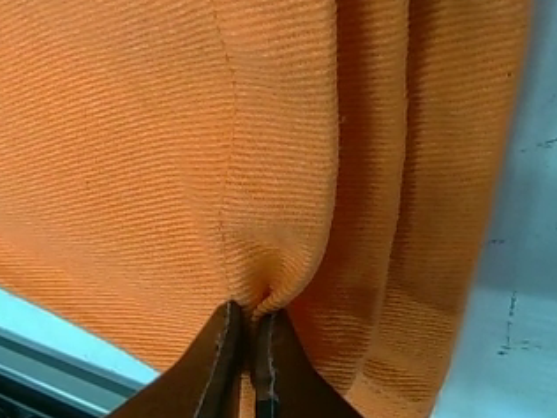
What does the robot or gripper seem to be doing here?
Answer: Pinching and handling fabric, perhaps to fold it
Give me the depth of the spot at (439, 16). [centimeters] Number only.
Answer: 10
In this image, is the spot at (51, 191) over 10 centimetres away from the camera? (Y/N)
Answer: Y.
What is the depth value of the spot at (48, 177) in centimeters? Number only.
Answer: 17
camera-to-spot at (99, 247) minus camera-to-cloth seen at (34, 34) in centimeters? Number only.
Answer: 3
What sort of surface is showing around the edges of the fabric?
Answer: A pale, bluish-white surface with dark marks
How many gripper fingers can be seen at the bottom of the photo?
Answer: Two
